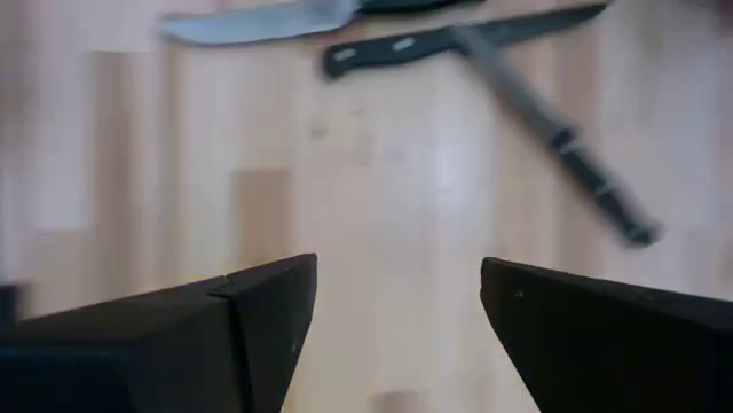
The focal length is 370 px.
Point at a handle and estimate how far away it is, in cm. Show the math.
Position in the image: (639, 233)
Opposite edges: (556, 135), (651, 243)
Apparent size = √((651 - 556)² + (243 - 135)²) = 144 px
Physical size ≈ 10.7 cm
Depth = focal length · physical size / apparent size = 370 · 10.7 / 144 = 27.5 cm
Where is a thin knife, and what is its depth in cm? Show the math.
Position in the image: (553, 131)
Opposite edges: (462, 26), (651, 243)
Apparent size = √((651 - 462)² + (243 - 26)²) = 288 px
Physical size ≈ 20.8 cm
Depth = focal length · physical size / apparent size = 370 · 20.8 / 288 = 26.7 cm
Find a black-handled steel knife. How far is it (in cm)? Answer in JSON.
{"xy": [401, 49], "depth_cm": 24.4}
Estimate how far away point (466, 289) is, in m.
0.255
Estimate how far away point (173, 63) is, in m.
0.236
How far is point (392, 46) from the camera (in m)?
0.243
